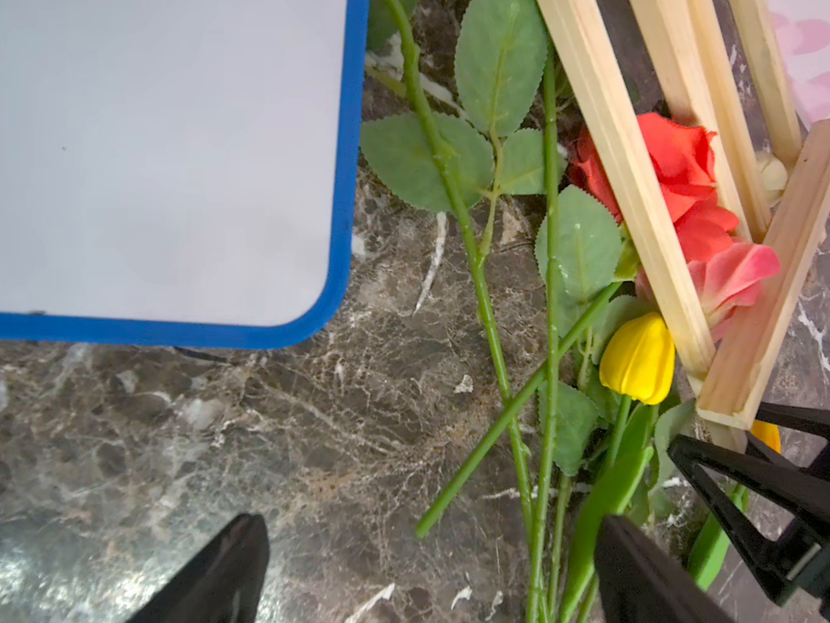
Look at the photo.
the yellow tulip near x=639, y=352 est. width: 3.3 cm
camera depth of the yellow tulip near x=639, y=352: 20.9 cm
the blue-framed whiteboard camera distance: 9.6 cm
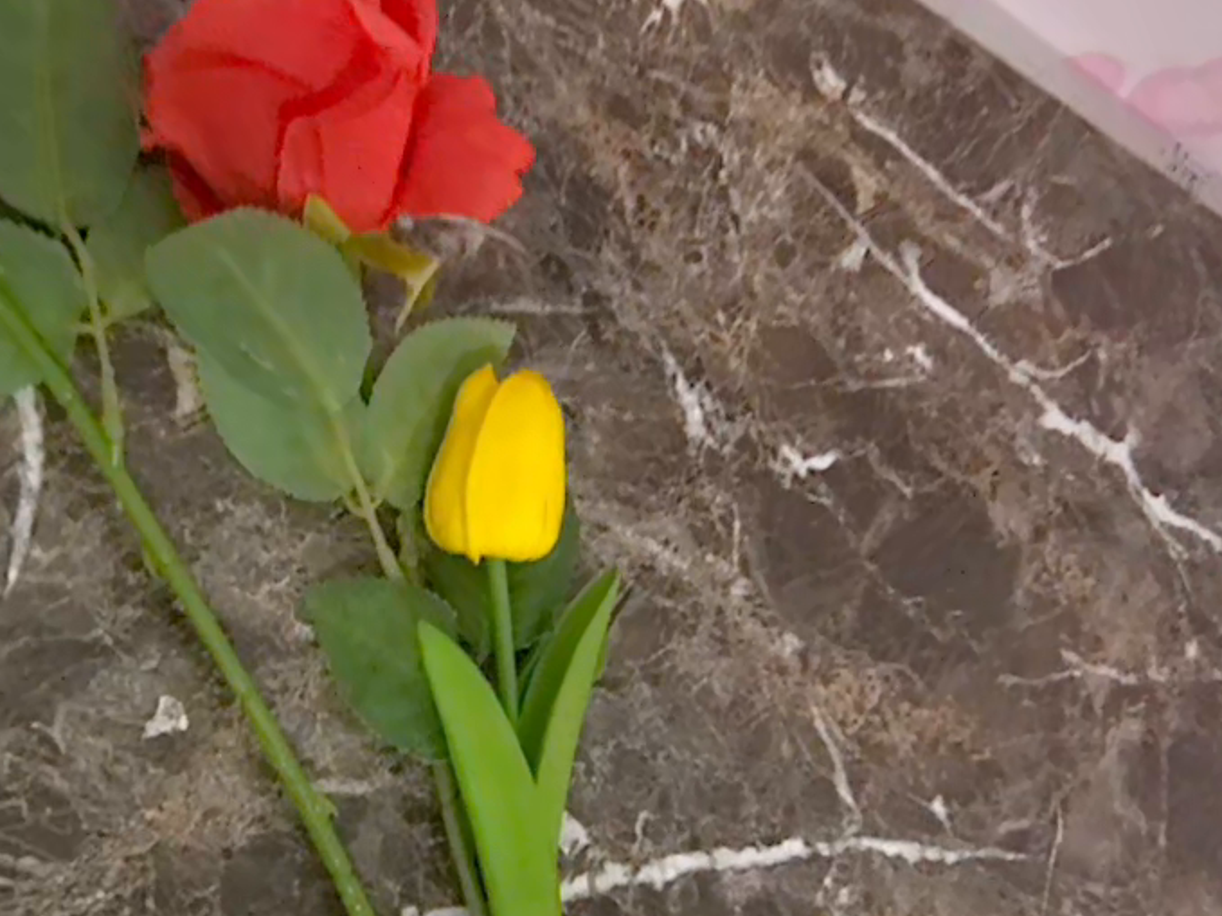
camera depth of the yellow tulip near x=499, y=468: 28.9 cm
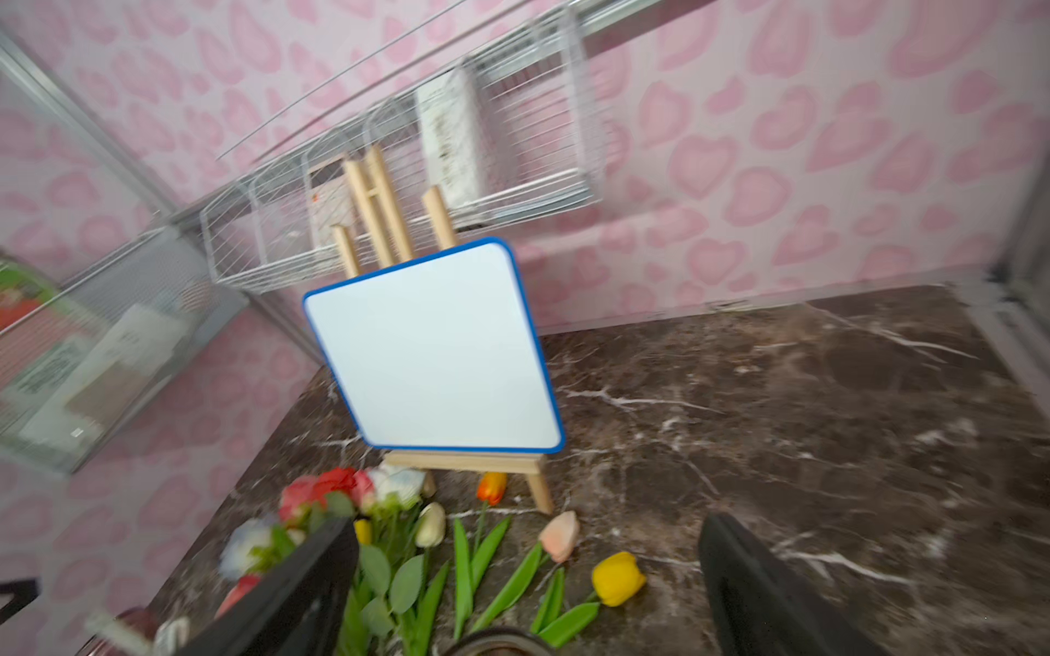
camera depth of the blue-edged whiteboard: 35.8 cm
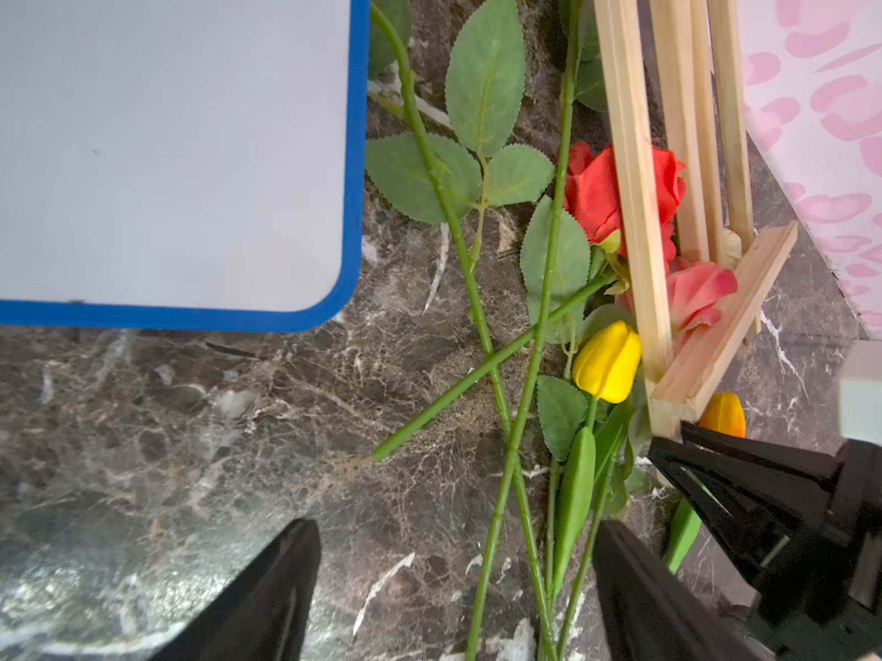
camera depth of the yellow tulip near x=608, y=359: 21.5 cm
